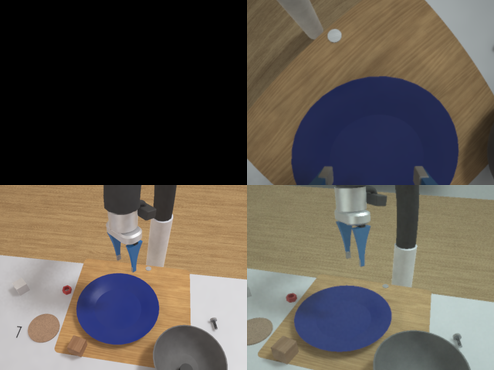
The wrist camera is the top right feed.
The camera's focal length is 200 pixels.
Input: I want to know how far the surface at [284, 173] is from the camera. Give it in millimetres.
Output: 262 millimetres
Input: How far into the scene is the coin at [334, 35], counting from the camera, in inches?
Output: 10.2 inches
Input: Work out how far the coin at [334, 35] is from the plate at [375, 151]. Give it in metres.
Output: 0.172 metres
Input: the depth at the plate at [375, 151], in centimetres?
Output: 27.1 centimetres
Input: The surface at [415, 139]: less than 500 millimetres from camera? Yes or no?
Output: Yes
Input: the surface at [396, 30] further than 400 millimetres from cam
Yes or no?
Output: No
